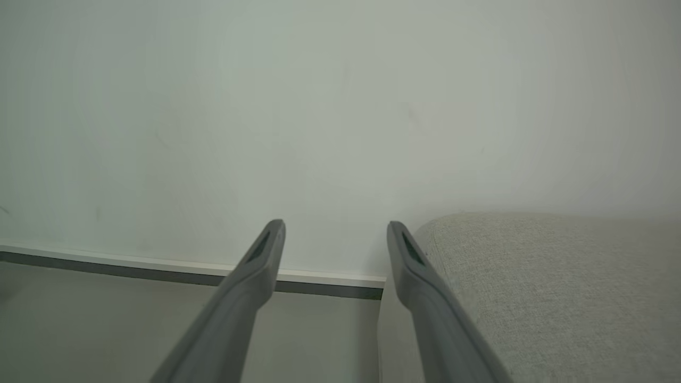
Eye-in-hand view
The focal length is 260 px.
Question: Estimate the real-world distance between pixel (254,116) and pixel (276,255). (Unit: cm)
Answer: I get 37.8 centimetres.

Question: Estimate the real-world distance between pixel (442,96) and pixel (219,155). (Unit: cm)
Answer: I get 37.6 centimetres.

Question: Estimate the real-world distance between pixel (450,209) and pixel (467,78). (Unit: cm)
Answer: I get 22.2 centimetres.

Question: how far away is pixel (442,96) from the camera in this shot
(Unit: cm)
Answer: It's roughly 37.8 centimetres from the lens.

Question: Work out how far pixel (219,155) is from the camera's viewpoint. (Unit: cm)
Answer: Roughly 45.2 centimetres from the viewpoint.

